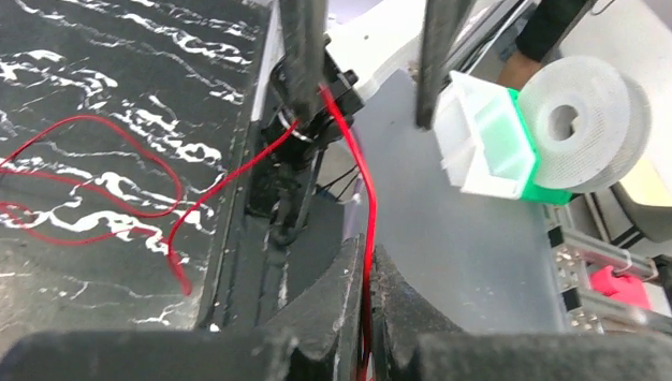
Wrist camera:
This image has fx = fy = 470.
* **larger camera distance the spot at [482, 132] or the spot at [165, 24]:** spot at [482, 132]
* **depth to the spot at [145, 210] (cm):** 44
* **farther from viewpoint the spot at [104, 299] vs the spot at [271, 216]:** spot at [271, 216]
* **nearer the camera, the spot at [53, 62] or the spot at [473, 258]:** spot at [53, 62]
